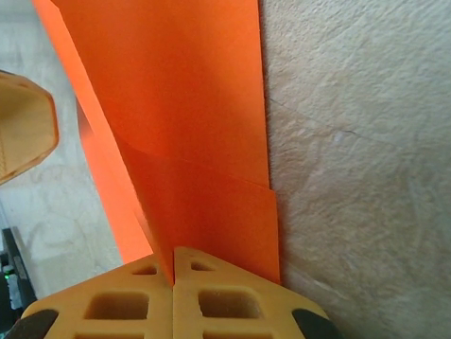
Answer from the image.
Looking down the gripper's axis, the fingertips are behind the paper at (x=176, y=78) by 1.1 cm.
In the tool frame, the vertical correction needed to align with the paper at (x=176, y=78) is 4.6 cm up.
